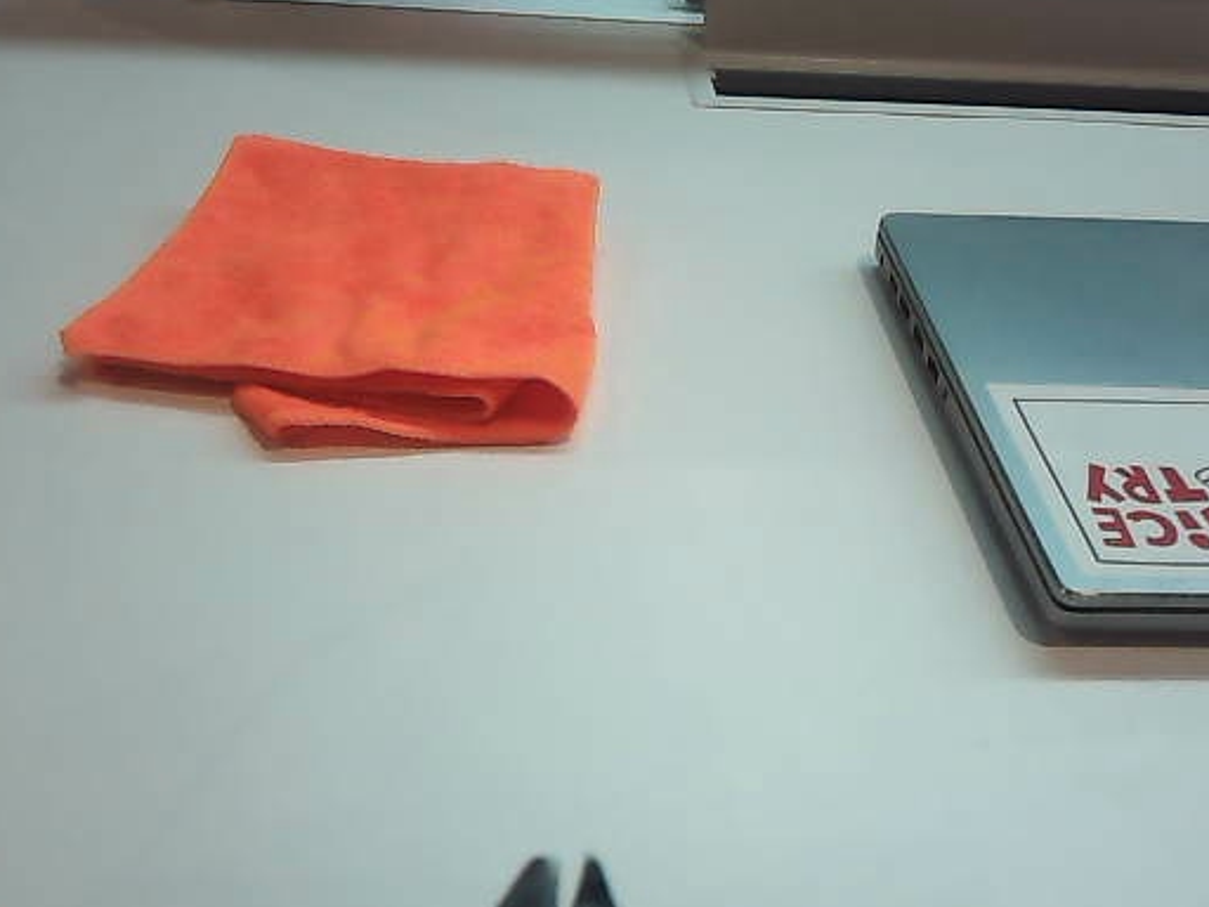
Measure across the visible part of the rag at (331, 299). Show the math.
True size: about 16.5 cm
Opposite edges: (127, 277), (597, 328)
Size in pixels = sqrt((597 - 127)^2 + (328 - 277)^2) = 473 px
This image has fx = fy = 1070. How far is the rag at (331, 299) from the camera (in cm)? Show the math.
Distance from the camera = focal length * true size / size in pixels = 1070 * 16.5 / 473 = 37.3 cm
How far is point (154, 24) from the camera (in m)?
0.645
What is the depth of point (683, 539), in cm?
31.1
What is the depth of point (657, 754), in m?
0.251
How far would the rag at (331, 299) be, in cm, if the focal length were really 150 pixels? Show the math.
Distance from the camera = focal length * true size / size in pixels = 150 * 16.5 / 473 = 5.2 cm
